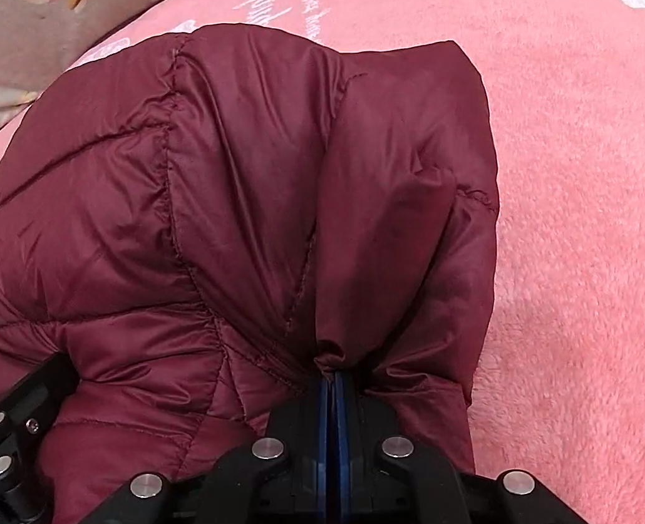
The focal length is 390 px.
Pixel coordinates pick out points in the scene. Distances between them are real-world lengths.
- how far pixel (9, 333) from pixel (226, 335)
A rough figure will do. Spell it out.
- Ten centimetres.
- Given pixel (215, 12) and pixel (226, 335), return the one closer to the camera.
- Pixel (226, 335).
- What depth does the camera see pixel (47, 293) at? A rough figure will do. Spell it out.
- Ten centimetres.
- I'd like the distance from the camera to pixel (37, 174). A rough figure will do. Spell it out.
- Eleven centimetres.
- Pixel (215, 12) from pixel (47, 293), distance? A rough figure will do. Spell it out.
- Forty-one centimetres.
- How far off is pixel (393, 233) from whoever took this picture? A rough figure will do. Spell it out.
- Nine centimetres.
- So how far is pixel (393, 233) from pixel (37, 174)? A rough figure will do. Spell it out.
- Twelve centimetres.
